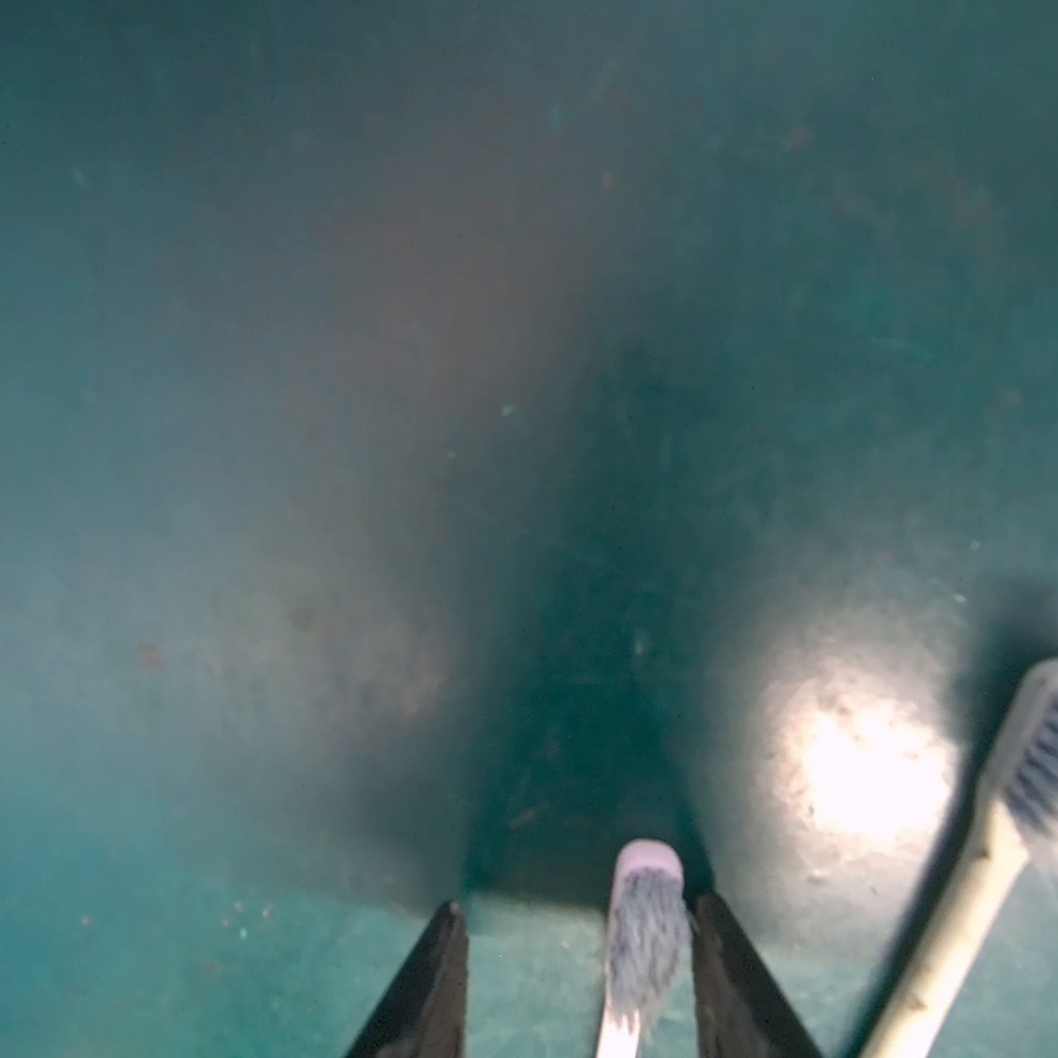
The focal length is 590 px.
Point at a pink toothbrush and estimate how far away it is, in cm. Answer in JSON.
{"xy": [644, 924], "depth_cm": 8.6}
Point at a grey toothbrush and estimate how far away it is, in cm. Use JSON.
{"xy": [1001, 847], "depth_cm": 8.2}
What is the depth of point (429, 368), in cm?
7.3
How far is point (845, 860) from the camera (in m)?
0.09
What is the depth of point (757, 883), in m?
0.09
